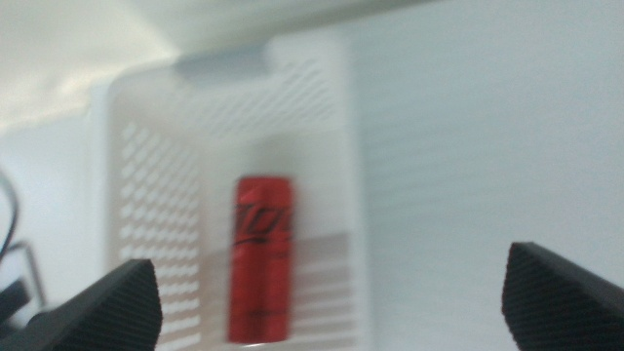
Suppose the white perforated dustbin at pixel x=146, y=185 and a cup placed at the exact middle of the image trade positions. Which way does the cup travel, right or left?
left
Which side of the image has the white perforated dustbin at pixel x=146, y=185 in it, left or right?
left
